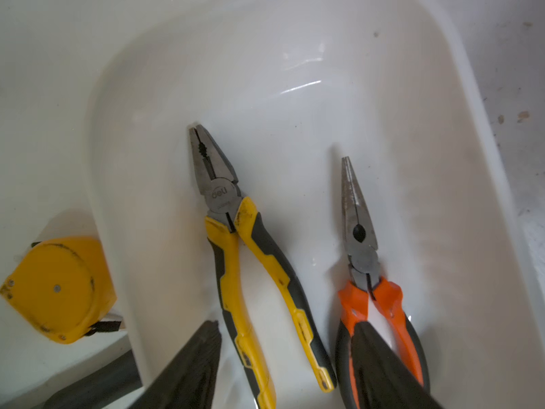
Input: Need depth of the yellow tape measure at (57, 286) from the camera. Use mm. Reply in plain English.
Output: About 155 mm from the camera.
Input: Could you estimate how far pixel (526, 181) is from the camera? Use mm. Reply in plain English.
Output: Roughly 141 mm from the viewpoint.
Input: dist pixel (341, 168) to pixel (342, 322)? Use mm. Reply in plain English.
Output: Around 93 mm.
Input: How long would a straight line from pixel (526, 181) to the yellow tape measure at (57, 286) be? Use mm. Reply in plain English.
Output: Best guess: 313 mm.
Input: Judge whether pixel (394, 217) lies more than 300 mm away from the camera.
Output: nope
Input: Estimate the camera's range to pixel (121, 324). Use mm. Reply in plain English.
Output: 170 mm or so.
